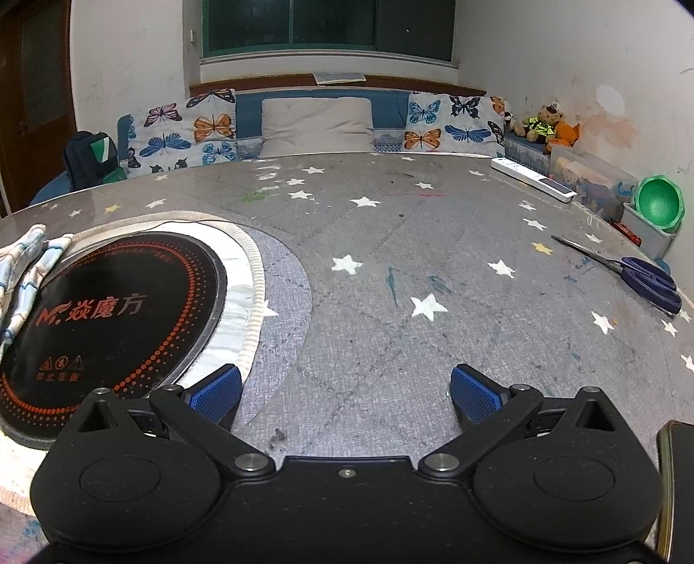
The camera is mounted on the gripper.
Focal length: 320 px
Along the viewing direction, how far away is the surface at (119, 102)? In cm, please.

135.0 cm

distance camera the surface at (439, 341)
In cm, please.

17.3 cm

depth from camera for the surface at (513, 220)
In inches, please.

12.2 in

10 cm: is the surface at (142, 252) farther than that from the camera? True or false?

true

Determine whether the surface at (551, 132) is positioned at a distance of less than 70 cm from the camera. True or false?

false

